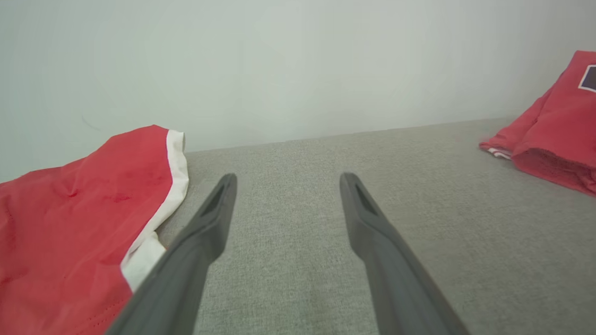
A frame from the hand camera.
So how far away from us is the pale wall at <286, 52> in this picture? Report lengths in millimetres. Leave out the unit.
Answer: 470
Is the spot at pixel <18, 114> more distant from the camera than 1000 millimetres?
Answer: nope
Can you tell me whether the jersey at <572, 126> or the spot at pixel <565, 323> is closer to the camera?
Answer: spot at pixel <565, 323>
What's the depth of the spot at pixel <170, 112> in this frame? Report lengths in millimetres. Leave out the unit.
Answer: 483
